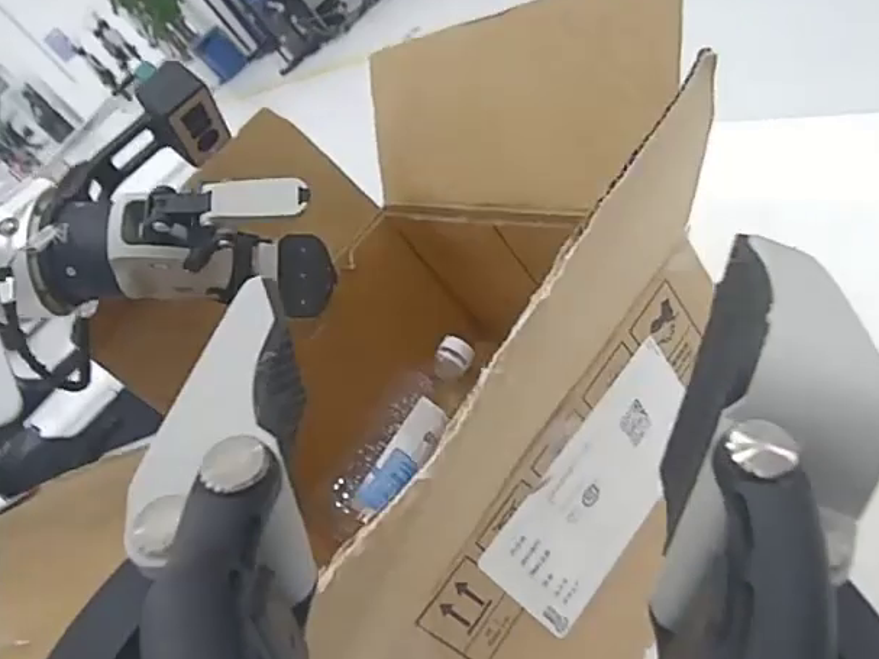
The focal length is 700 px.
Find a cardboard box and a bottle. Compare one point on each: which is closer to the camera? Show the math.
Cardboard box: pixel (543, 148), depth ≈ 39.3 cm
Bottle: pixel (356, 483), depth ≈ 51.6 cm
Compare the depths: 39.3 < 51.6
Answer: cardboard box
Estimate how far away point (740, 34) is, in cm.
200.4
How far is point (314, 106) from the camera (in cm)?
435.9
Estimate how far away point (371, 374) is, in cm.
53.2
